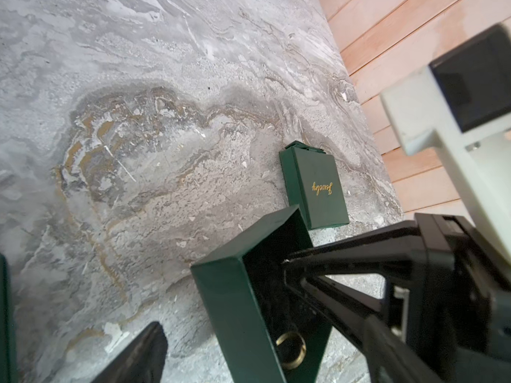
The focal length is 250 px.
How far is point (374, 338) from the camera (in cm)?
8.5
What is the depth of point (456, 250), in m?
0.110
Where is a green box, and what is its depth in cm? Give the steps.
Location: (313, 183)
Edge pixels: (304, 144), (322, 227)
Size in pixels = sqrt((322 - 304)**2 + (227 - 144)**2) = 85 px
Actual size ~ 9.0 cm
Depth = focal length * actual size / size in pixels = 250 * 9.0 / 85 = 26.5 cm
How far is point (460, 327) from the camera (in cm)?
8.7
